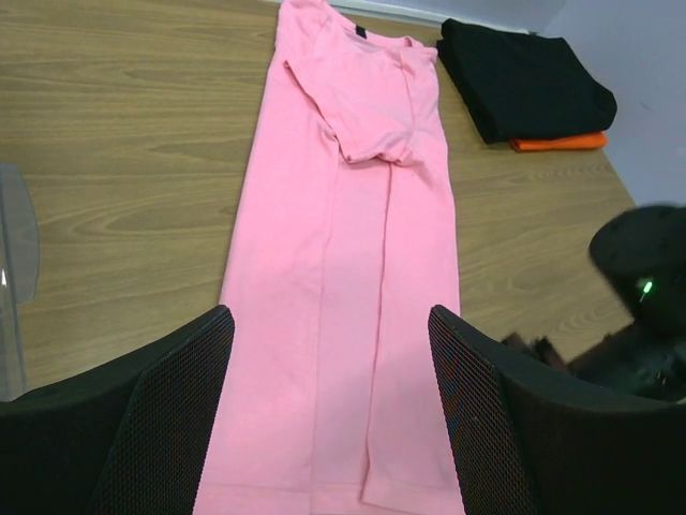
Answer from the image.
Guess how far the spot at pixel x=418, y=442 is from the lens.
37.9 cm

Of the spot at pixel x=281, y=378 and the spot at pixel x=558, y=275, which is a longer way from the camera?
the spot at pixel x=558, y=275

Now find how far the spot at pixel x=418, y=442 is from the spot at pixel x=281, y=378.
14.0 cm

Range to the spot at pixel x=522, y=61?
67.2 cm

